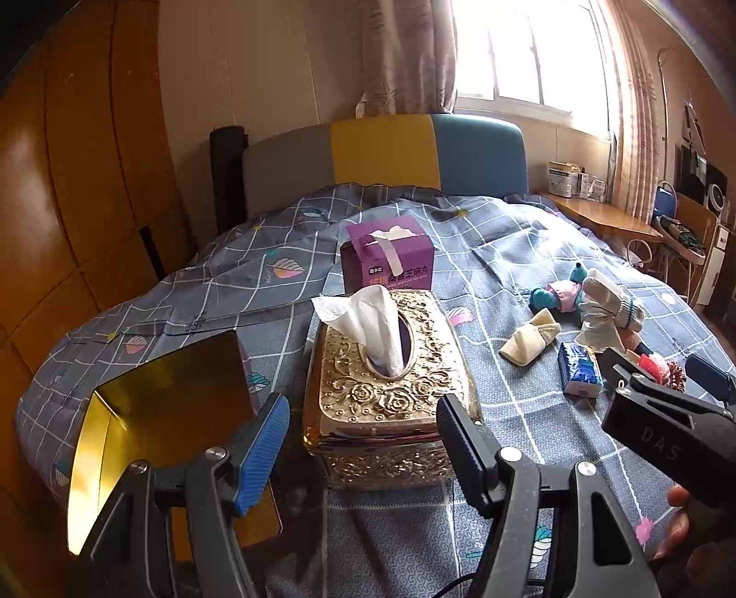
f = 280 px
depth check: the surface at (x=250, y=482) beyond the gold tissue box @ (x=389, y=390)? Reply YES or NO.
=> NO
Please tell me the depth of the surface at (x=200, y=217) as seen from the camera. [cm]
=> Measured from the camera, the surface at (x=200, y=217) is 126.4 cm away.
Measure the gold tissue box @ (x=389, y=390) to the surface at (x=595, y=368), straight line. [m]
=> The segment joining the gold tissue box @ (x=389, y=390) and the surface at (x=595, y=368) has a length of 0.286 m.
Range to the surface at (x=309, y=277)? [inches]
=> The distance between the lens and the surface at (x=309, y=277) is 21.6 in.
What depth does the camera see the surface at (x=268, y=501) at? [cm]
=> The surface at (x=268, y=501) appears at a camera distance of 16.8 cm.
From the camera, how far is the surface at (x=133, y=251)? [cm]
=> Measured from the camera, the surface at (x=133, y=251) is 87.9 cm away.
